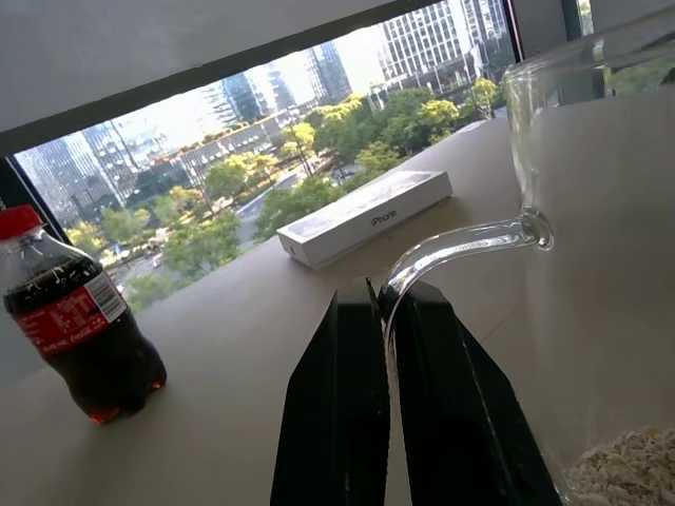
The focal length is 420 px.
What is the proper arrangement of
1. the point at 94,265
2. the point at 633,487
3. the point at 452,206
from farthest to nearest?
the point at 452,206 → the point at 94,265 → the point at 633,487

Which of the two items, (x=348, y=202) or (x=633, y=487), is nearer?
(x=633, y=487)

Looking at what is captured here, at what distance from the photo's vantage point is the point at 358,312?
7.6cm

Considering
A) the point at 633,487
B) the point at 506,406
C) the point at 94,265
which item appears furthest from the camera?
the point at 94,265

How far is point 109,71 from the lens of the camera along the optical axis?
50.1 cm

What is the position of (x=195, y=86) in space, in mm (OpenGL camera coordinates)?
(-190, 225, -540)

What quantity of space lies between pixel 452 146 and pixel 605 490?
619 millimetres

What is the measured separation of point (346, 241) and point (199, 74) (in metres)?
0.321

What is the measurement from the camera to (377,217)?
430 mm

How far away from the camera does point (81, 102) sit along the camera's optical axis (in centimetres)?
49.4

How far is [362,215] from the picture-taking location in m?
0.424

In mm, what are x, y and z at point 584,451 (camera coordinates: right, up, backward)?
(74, -59, -125)

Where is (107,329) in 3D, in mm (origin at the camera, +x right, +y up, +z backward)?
(-153, -47, -269)

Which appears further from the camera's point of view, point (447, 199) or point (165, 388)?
point (447, 199)

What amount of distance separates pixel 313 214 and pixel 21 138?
0.371m

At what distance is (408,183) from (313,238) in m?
0.126

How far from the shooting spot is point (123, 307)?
0.281 metres

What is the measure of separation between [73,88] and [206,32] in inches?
7.14

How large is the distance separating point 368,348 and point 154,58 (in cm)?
57.6

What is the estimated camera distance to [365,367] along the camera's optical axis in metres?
0.066

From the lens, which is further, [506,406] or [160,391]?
[160,391]

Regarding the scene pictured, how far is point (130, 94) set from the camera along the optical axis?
0.500m

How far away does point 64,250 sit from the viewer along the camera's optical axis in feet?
0.867
